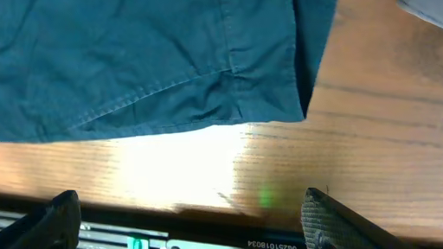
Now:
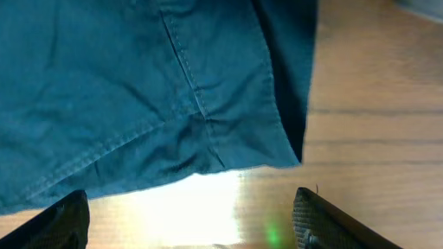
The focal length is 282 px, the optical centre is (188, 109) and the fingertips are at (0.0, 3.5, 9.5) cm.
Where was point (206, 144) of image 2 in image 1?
[231, 97]
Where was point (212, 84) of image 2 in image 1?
[245, 47]
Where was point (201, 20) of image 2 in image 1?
out of view
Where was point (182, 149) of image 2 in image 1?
[209, 100]
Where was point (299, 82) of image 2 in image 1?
[312, 58]
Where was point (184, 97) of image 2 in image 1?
[220, 56]
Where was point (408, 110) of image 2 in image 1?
[395, 94]
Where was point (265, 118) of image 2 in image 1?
[283, 78]
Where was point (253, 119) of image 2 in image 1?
[274, 79]
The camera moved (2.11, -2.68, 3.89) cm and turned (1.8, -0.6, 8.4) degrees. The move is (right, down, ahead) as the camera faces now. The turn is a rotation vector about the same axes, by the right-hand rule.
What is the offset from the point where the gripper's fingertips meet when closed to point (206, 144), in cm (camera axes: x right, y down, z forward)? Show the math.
Match in image 1: (231, 97)
Lens distortion: small
Without the rotation = (231, 97) rotated by (-1.8, 0.6, -8.4) degrees = (232, 99)
Shift in y = 99 − 144 = -45 px
Pixels from centre = 99 − 109 = -10 px
Depth = (focal length × move down − pixels from centre × move ahead) ÷ shift = (282 × (-2.68) − (-10) × 3.89) ÷ (-45) = (-755.76 − (-38.9)) ÷ (-45) = -716.86 ÷ (-45) = 15.9 cm
Right of the camera = (x − centre x) × depth ÷ focal length = (206 − 188) × 15.9 ÷ 282 = 1.0 cm
Down from the camera = (y − centre y) × depth ÷ focal length = (144 − 109) × 15.9 ÷ 282 = 2.0 cm
From the fingertips = (right, down, depth) − fingertips = (1.0, 2.0, 15.9) − (0.0, 3.5, 9.5) = (1.0, -1.5, 6.4) cm
Between the fingers? no
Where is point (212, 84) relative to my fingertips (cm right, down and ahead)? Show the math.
Match in image 1: (245, 47)
Lens distortion: small
Without the rotation = (245, 47) rotated by (-1.8, 0.6, -8.4) degrees = (239, 48)
Shift in y = 48 − 84 = -36 px
Pixels from centre = 48 − 109 = -61 px
Depth = (focal length × move down − pixels from centre × move ahead) ÷ shift = (282 × (-2.68) − (-61) × 3.89) ÷ (-36) = (-755.76 − (-237.29)) ÷ (-36) = -518.47 ÷ (-36) = 14.4 cm
Right of the camera = (x − centre x) × depth ÷ focal length = (212 − 188) × 14.4 ÷ 282 = 1.2 cm
Down from the camera = (y − centre y) × depth ÷ focal length = (84 − 109) × 14.4 ÷ 282 = -1.3 cm
From the fingertips = (right, down, depth) − fingertips = (1.2, -1.3, 14.4) − (0.0, 3.5, 9.5) = (1.2, -4.8, 4.9) cm
Between the fingers? no
